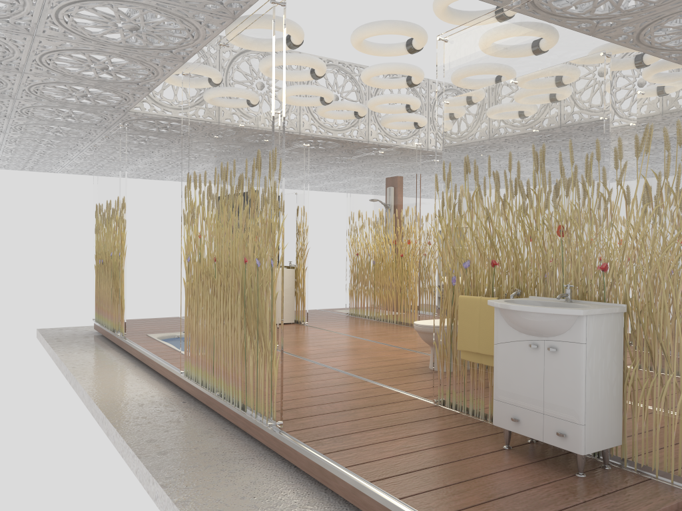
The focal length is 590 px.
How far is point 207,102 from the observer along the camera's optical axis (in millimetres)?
4506

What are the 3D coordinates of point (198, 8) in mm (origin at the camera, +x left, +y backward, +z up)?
(1009, -4171, 1747)

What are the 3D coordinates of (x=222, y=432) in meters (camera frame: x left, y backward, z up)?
(0.81, -4.04, -1.21)

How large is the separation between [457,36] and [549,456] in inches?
106

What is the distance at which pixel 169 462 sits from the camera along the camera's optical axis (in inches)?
137

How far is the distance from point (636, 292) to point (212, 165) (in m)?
2.98

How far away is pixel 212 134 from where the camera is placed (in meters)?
4.41

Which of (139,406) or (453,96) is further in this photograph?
(139,406)

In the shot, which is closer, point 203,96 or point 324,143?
point 203,96

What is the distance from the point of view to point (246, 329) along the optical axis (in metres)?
3.86

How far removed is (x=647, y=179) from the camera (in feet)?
9.39

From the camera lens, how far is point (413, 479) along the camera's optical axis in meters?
2.82

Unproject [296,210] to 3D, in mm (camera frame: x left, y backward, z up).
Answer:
(644, -8592, 654)

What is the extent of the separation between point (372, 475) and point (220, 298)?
6.22ft

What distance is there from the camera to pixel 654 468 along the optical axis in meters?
2.83

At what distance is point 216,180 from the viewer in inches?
171

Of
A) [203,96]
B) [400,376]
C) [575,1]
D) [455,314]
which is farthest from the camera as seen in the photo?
[400,376]

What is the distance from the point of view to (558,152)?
3296 mm

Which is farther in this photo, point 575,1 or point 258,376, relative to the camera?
point 258,376

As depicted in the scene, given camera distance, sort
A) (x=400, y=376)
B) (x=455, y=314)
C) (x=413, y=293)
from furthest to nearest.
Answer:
(x=413, y=293), (x=400, y=376), (x=455, y=314)

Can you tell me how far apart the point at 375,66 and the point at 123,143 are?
328 centimetres

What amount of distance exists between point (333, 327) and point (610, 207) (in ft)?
18.3

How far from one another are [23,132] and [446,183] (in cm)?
729
